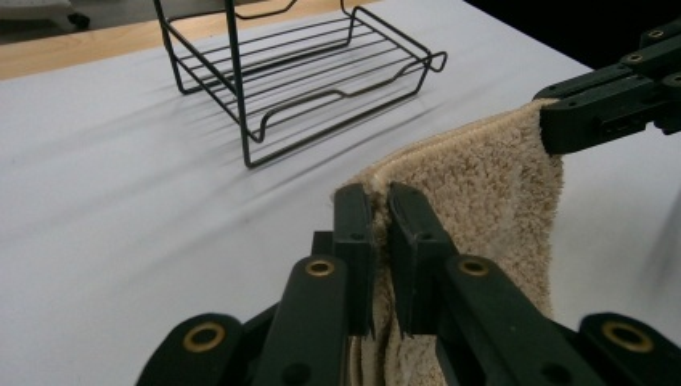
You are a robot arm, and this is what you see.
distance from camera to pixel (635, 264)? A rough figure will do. ~25 cm
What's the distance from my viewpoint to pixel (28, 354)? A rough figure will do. ~16 cm
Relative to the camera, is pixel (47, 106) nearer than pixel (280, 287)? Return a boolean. False
